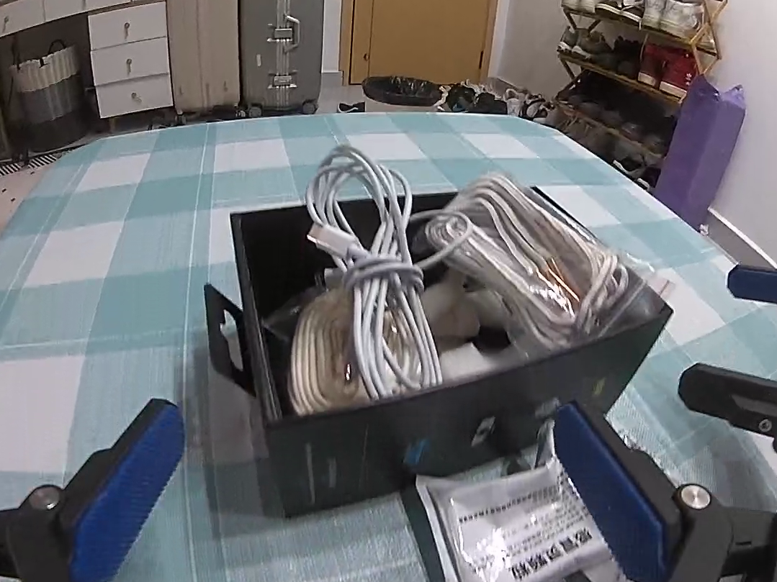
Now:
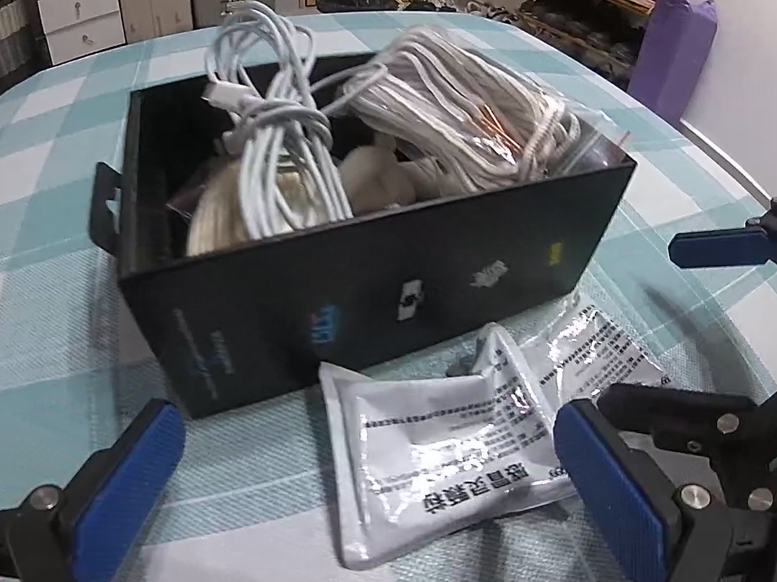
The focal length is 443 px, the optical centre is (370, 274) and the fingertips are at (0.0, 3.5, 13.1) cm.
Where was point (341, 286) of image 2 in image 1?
[434, 425]
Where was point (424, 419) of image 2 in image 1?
[504, 508]
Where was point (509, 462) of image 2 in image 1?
[576, 530]
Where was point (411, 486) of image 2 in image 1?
[500, 561]
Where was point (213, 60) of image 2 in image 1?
[311, 195]
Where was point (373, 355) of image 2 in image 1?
[454, 468]
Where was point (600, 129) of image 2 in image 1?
[645, 278]
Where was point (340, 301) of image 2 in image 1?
[432, 435]
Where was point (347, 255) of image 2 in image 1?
[447, 404]
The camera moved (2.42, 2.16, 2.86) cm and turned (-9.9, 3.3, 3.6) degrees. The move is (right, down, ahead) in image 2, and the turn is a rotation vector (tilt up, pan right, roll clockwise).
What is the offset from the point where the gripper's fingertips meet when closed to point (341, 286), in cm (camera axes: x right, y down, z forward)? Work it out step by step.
In image 1: (434, 425)
Lens distortion: small
Without the rotation = (434, 425) rotated by (9.9, -3.3, -3.6) degrees = (413, 340)
Shift in x = 413 - 341 = 72 px
Pixels from centre = 413 - 370 = 43 px
Depth = (focal length * move right - pixels from centre * move ahead) / shift = (443 * 2.42 - 43 * 2.86) / 72 = (1072.06 - 122.98) / 72 = 949.08 / 72 = 13.2 cm
Right of the camera = (x - centre x) * depth / focal length = (341 - 370) * 13.2 / 443 = -0.9 cm
Down from the camera = (y - centre y) * depth / focal length = (286 - 274) * 13.2 / 443 = 0.4 cm
Offset = (right, down, depth) - fingertips = (-0.9, 0.4, 13.2) - (0.0, 3.5, 13.1) = (-0.9, -3.1, 0.1) cm
Between the fingers? no
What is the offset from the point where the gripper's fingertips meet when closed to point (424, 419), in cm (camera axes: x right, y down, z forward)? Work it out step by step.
In image 1: (504, 508)
Lens distortion: too large to triangulate
Depth by eye ≈ 13.7 cm
Right of the camera ≈ 1.7 cm
Down from the camera ≈ 4.7 cm
Offset = (right, down, depth) - fingertips = (1.7, 4.7, 13.7) - (0.0, 3.5, 13.1) = (1.7, 1.2, 0.6) cm
Between the fingers? maybe
